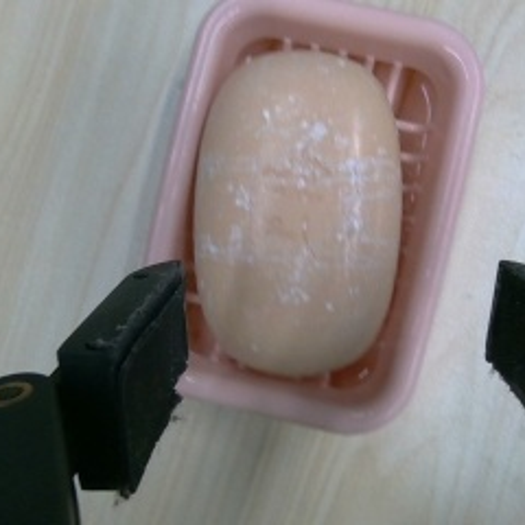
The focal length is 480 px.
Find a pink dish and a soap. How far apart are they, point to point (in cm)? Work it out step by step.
Pink dish: at (418, 55), depth ≈ 13.6 cm
Soap: at (296, 228), depth ≈ 12.2 cm
Gap in the image plane ≈ 6.2 cm
Depth gap = 13.6 − 12.2 = 1.4 cm
Total distance = √(gap in the image plane² + depth gap²) = √(6.2² + 1.4²) = 6.4 cm
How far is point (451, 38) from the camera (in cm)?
13.3
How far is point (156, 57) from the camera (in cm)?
16.8
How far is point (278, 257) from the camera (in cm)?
12.2
